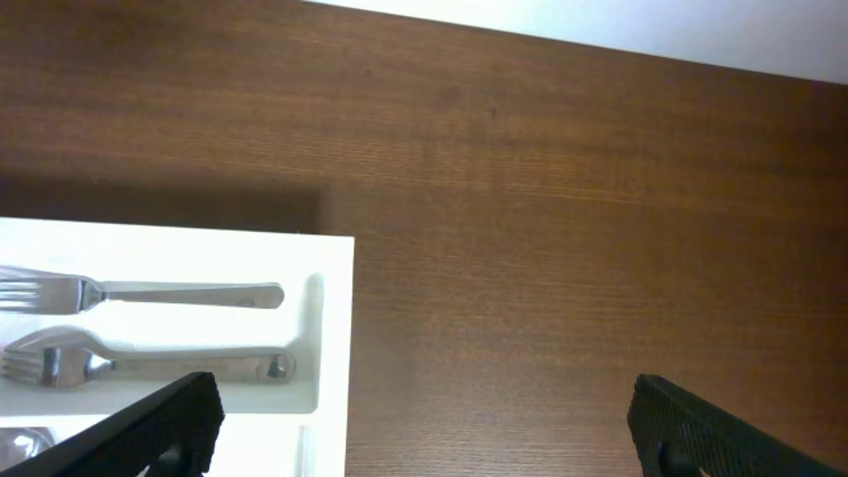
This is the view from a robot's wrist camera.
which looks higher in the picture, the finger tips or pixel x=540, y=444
the finger tips

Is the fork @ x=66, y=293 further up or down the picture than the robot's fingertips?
up

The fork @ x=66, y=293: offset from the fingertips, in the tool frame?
left 24.8 cm / down 8.8 cm / forward 18.0 cm

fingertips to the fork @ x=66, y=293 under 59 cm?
yes

